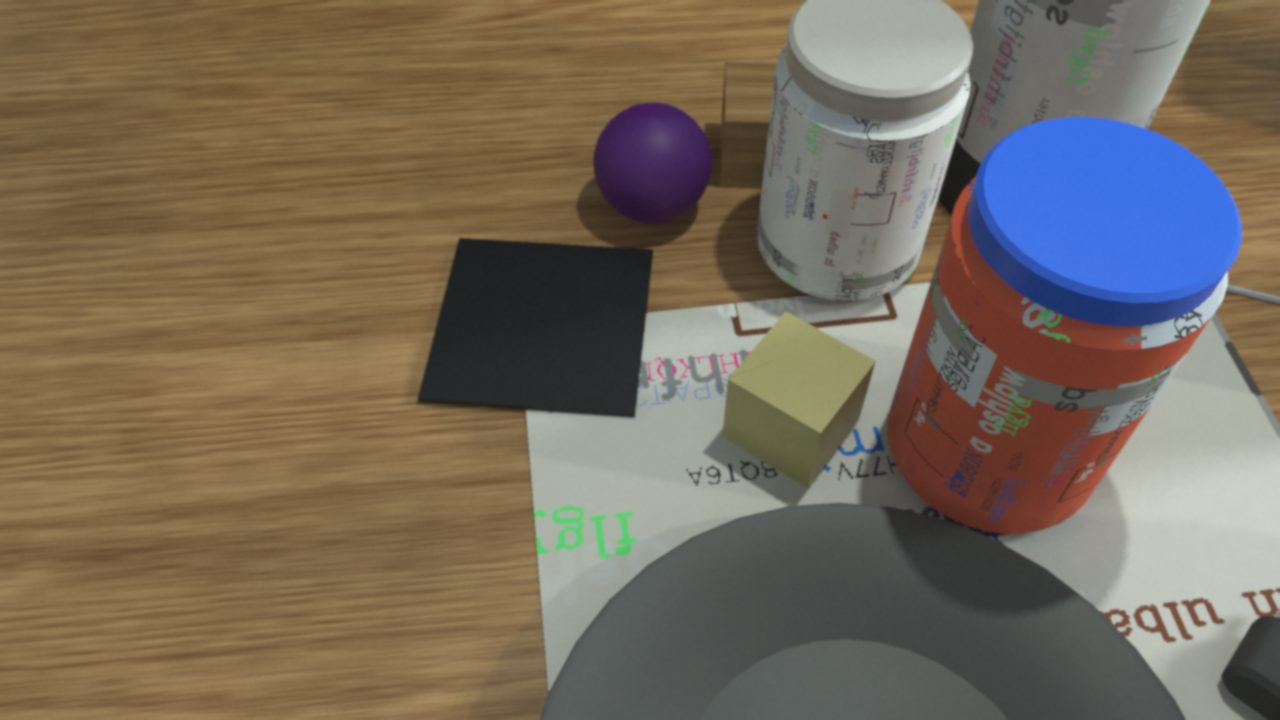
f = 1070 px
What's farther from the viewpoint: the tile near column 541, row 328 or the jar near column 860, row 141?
The tile.
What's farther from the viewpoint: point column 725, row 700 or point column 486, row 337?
Point column 486, row 337.
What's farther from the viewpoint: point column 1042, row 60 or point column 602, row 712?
Point column 1042, row 60.
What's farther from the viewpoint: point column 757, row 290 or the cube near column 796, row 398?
Point column 757, row 290.
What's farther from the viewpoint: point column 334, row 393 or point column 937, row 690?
Point column 334, row 393.
